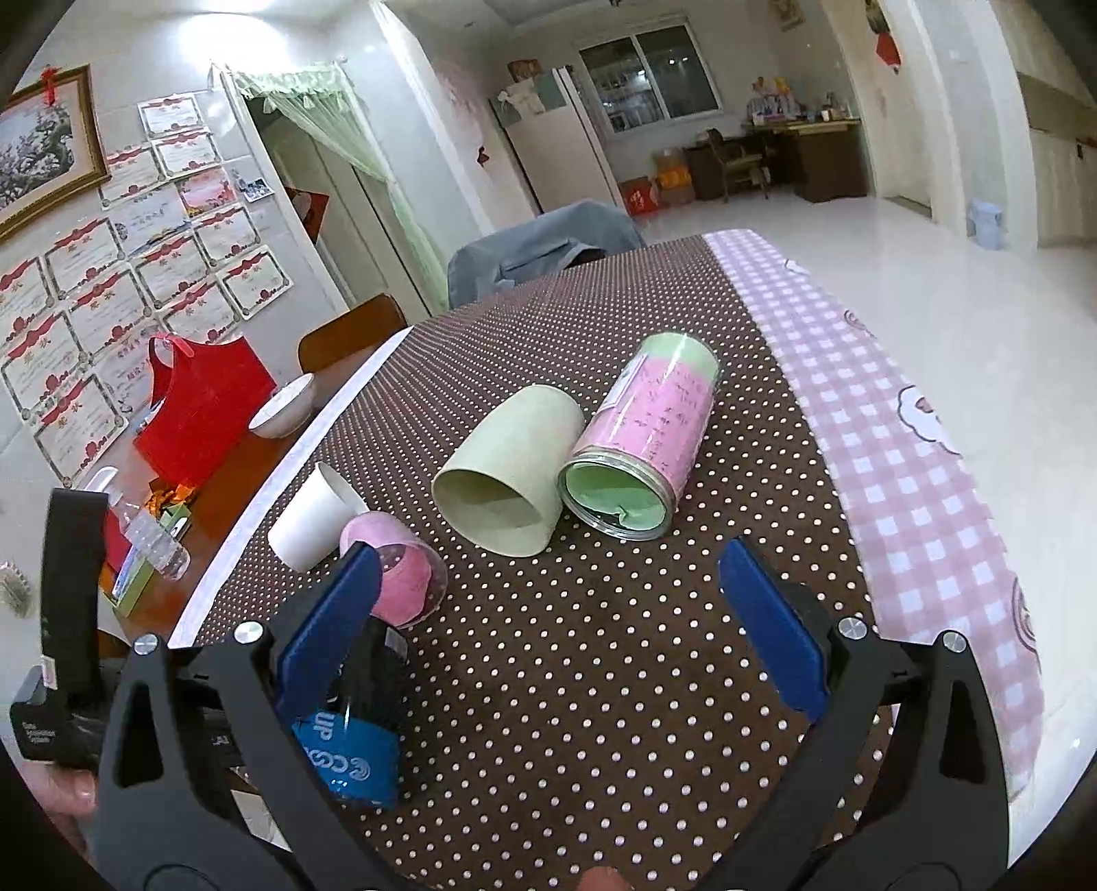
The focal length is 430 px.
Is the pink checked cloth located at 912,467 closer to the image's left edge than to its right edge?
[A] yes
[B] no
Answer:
B
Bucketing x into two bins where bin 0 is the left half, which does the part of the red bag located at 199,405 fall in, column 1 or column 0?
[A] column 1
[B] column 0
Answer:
B
